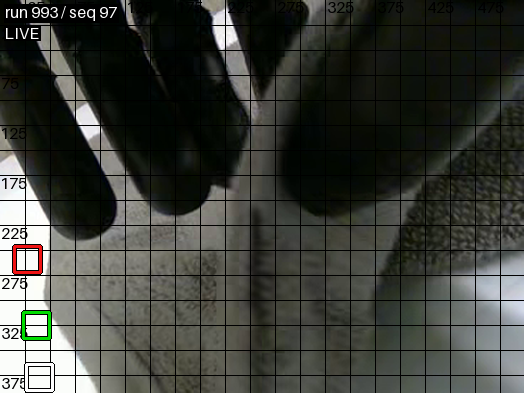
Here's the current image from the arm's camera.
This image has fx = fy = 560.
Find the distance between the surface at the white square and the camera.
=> 21.9 centimeters.
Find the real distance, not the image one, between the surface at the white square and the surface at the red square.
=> 12.2 centimeters.
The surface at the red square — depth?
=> 32.4 centimeters.
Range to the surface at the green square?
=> 25.4 centimeters.
